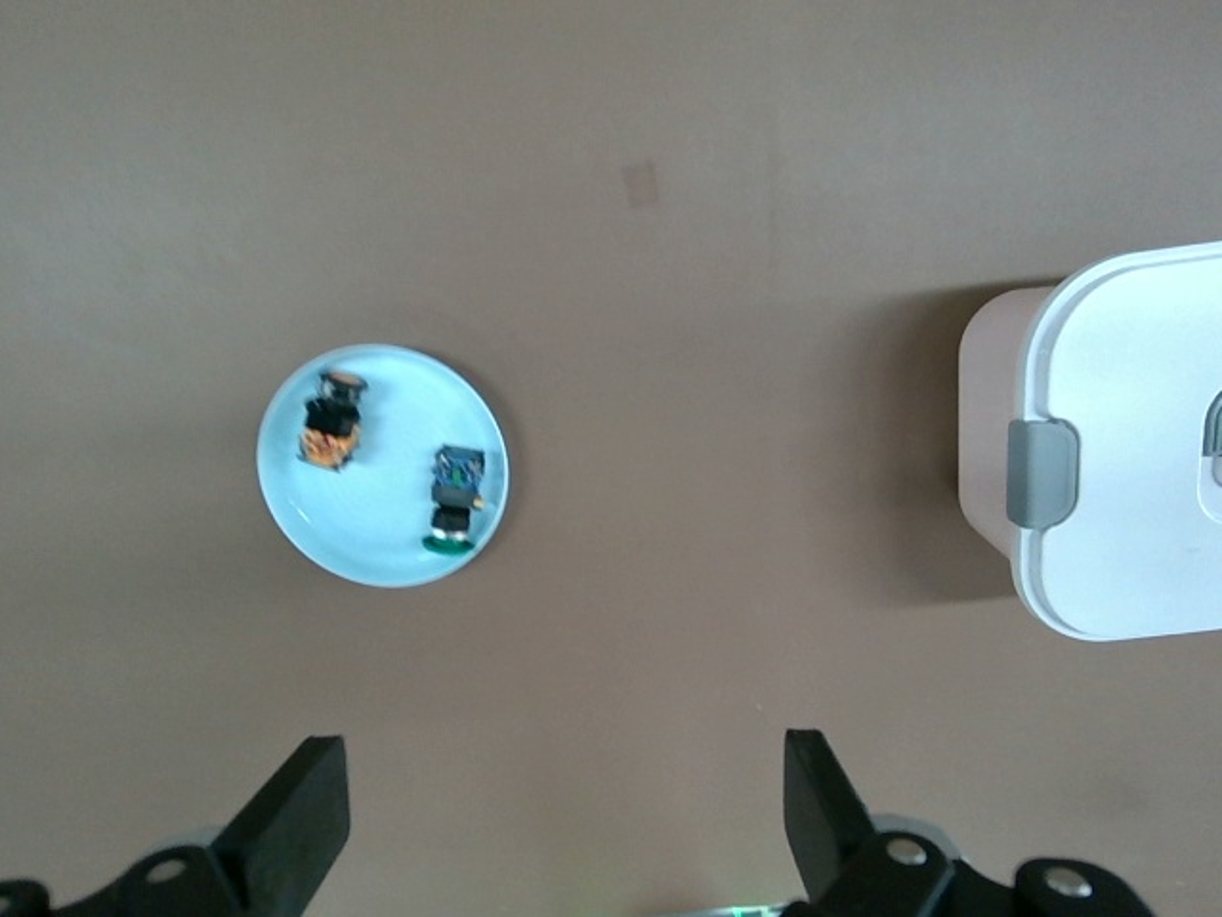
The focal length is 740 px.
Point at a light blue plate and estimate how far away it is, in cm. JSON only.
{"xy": [358, 520], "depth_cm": 57.3}
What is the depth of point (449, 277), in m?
0.534
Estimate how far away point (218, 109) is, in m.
0.501
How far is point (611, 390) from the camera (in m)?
0.558
